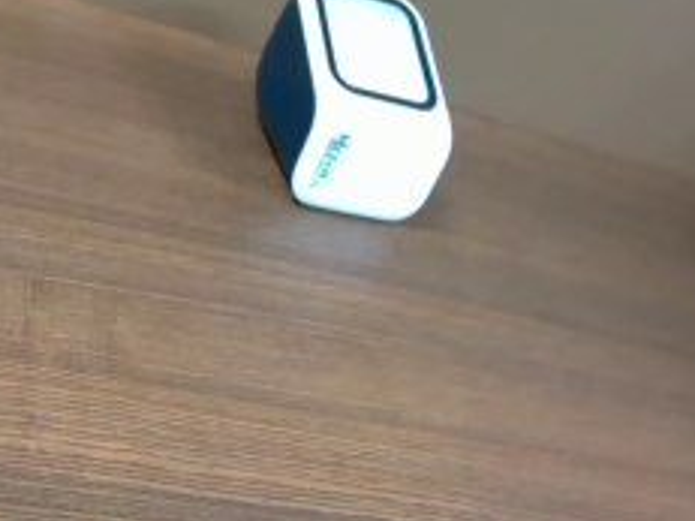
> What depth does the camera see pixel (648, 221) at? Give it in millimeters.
Close to 765 mm.
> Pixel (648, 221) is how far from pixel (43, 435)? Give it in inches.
I get 21.1 in.
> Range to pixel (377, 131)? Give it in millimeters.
Approximately 541 mm.
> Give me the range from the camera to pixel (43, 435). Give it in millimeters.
I'd estimate 345 mm.
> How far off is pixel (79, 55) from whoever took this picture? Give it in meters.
0.564 m.
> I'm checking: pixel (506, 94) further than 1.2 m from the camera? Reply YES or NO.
NO.
